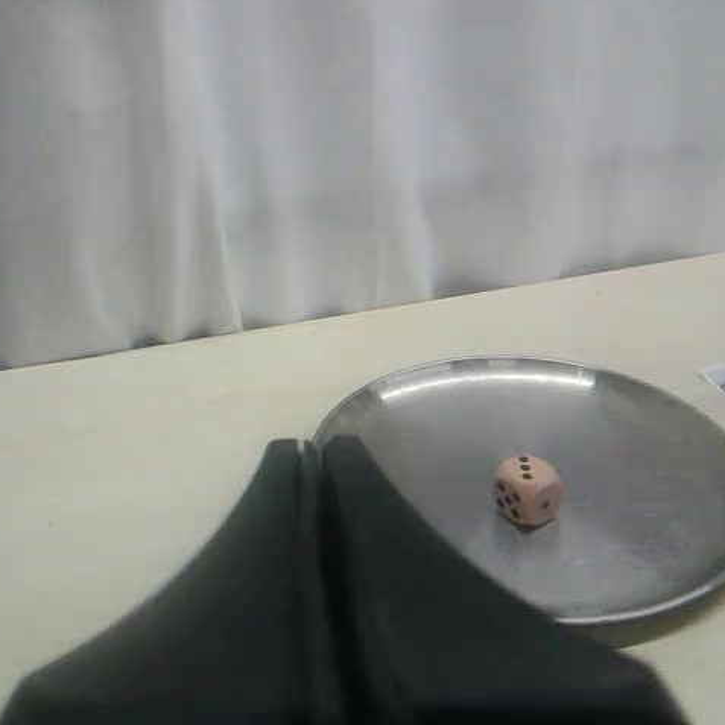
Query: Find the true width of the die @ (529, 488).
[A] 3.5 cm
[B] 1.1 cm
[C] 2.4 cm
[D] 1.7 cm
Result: A
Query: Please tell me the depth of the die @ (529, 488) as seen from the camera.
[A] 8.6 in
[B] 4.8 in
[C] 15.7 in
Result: C
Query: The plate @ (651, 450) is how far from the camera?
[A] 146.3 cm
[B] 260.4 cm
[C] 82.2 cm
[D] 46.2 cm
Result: D
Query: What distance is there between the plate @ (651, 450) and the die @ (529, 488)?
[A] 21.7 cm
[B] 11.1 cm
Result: B
